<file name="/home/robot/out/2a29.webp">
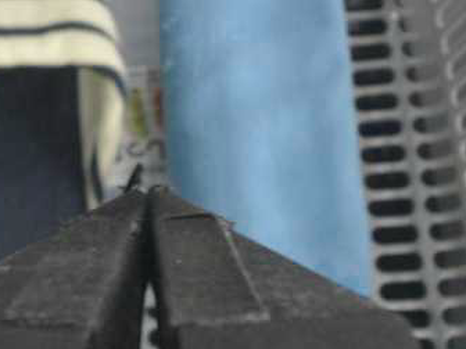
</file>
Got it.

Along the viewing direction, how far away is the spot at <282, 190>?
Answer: About 13.5 inches.
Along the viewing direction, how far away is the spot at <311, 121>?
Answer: Depth: 13.9 inches.
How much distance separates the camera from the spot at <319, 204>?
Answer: 13.6 inches.
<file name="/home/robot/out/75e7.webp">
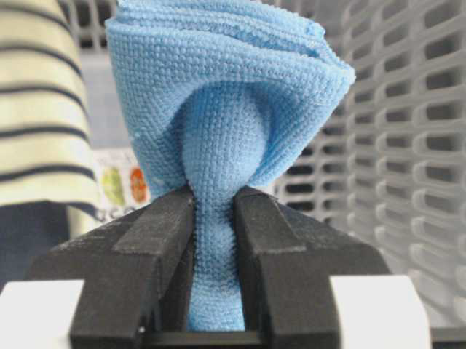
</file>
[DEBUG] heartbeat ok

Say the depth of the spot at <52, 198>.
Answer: It's about 8.5 inches away.
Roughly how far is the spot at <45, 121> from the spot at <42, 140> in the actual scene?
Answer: It's about 0.4 inches.
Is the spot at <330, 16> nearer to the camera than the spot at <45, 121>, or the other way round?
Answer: The spot at <45, 121> is nearer the lens.
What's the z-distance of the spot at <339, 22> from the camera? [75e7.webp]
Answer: About 12.6 inches from the camera.
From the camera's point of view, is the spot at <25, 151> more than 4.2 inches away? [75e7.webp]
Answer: yep
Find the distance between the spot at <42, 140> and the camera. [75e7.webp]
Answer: Depth: 8.6 inches.
